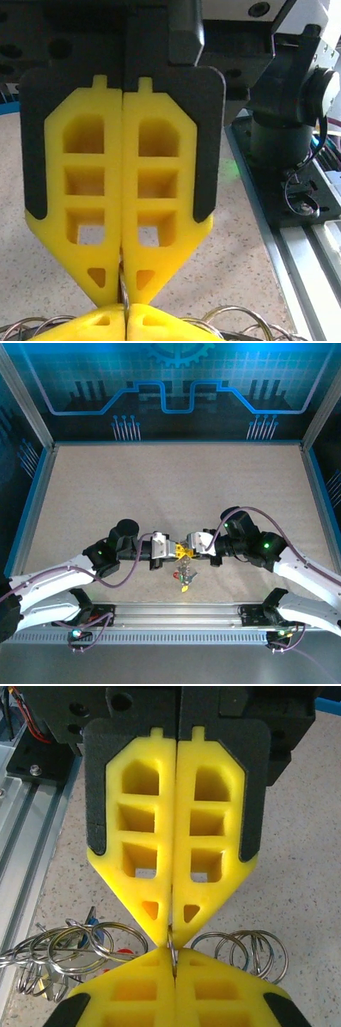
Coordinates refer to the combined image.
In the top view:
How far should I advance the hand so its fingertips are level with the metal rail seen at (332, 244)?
7.5 inches
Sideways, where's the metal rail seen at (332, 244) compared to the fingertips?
right 7.5 inches
